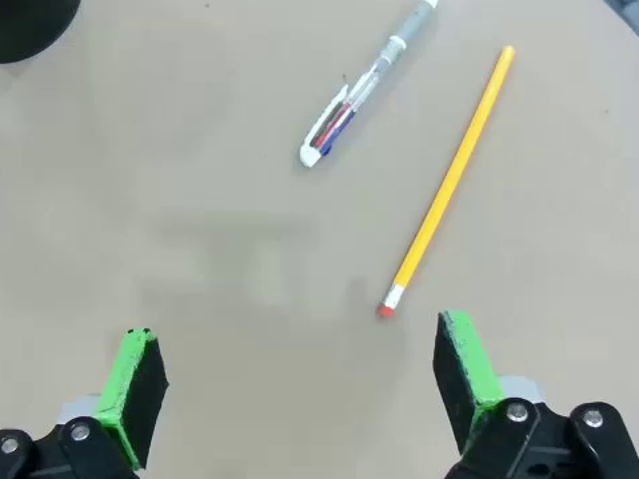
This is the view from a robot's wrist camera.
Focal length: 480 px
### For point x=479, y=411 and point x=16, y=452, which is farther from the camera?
point x=479, y=411

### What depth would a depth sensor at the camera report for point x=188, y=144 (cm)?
24.1

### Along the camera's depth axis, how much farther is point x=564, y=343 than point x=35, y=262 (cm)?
6.0

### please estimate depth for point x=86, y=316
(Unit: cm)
22.6

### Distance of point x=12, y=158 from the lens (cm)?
22.1

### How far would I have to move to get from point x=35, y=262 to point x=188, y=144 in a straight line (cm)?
10.2

